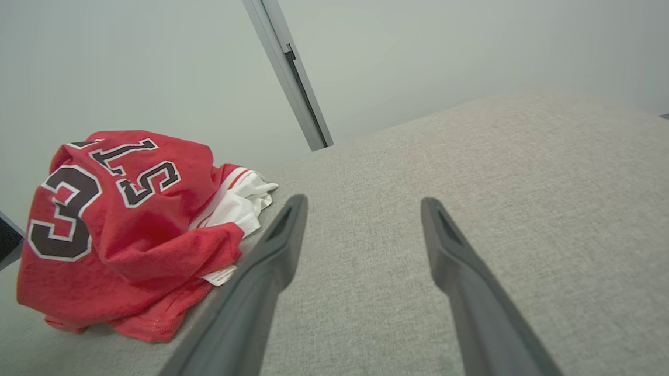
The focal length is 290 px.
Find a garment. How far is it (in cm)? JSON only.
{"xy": [124, 227], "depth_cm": 19.5}
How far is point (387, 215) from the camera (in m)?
0.253
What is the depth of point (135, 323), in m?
0.217
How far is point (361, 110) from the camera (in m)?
0.714
